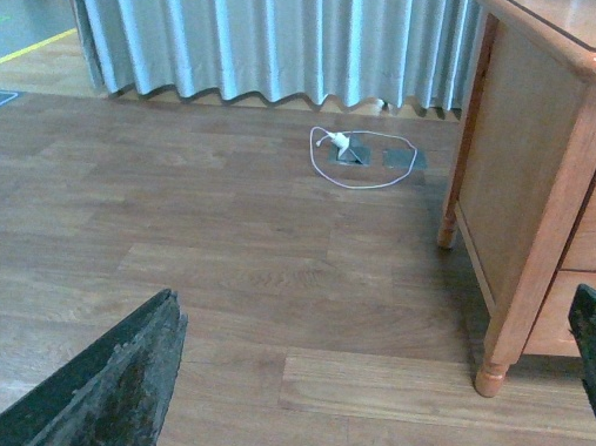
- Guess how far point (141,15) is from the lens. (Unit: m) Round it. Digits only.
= 1.55
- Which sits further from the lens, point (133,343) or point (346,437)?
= point (346,437)
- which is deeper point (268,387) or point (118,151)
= point (118,151)
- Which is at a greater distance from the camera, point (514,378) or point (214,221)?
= point (214,221)
